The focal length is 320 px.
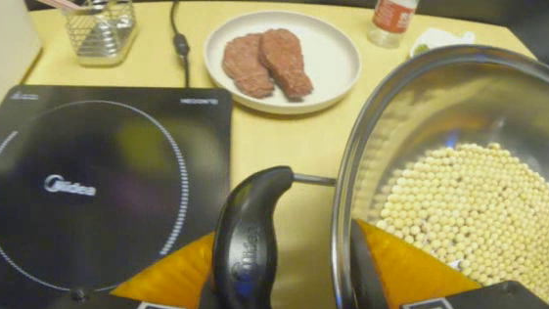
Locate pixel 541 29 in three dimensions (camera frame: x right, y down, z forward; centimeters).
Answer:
(68.8, -30.8, 51.5)

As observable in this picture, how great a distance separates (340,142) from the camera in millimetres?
332

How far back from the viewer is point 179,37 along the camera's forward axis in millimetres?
359

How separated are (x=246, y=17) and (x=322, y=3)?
17.7 cm

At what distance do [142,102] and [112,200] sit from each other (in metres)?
0.114

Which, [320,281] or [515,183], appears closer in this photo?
[515,183]

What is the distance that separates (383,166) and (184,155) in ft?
0.513

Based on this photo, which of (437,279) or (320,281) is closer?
(437,279)

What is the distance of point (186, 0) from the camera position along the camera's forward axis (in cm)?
46.7

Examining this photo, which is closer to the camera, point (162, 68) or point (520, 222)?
point (520, 222)

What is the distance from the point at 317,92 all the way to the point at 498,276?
29.9 centimetres

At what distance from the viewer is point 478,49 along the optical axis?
6.34 inches

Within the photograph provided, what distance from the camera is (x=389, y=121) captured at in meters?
0.164

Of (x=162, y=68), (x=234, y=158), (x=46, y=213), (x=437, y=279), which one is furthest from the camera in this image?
(x=162, y=68)

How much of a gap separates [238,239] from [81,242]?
16.5 cm

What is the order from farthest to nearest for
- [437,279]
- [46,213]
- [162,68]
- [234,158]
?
1. [162,68]
2. [234,158]
3. [46,213]
4. [437,279]

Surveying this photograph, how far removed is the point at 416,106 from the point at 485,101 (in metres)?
0.069

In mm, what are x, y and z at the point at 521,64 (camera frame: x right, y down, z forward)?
(175, -61, 161)

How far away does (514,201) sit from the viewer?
0.185 metres

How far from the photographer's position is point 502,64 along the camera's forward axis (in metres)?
0.163

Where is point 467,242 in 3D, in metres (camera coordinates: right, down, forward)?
(0.124, 0.075, 0.173)

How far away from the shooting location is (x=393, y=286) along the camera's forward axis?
8.7 cm

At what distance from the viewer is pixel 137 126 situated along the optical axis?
26.3 centimetres
